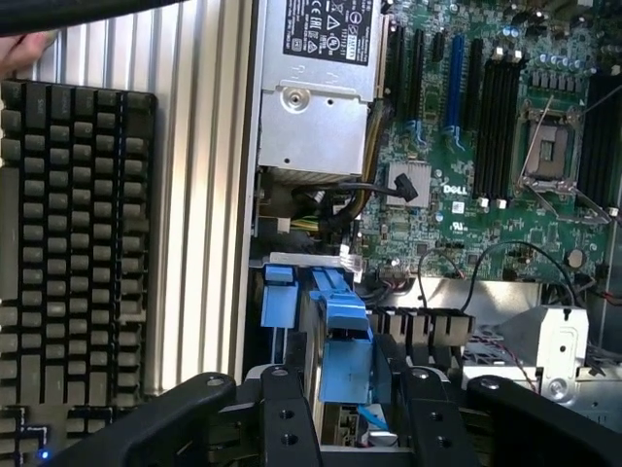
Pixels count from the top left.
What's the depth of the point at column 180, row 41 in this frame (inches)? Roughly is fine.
Its depth is about 14 inches.
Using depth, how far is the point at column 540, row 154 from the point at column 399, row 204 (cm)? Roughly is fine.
Best guess: 17 centimeters.
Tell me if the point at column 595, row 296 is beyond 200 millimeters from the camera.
Yes
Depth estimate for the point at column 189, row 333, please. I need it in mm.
I'd say 386 millimeters.
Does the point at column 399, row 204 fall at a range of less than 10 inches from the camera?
No
